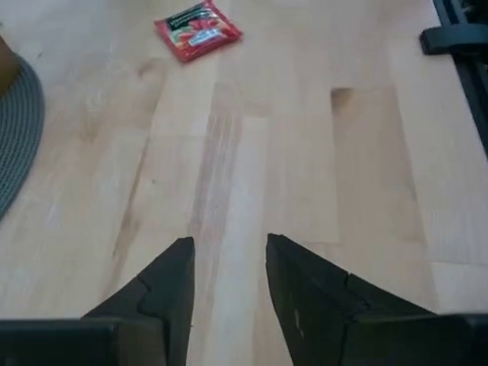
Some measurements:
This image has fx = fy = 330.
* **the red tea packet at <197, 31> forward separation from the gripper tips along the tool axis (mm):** 259
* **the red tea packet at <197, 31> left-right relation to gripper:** left
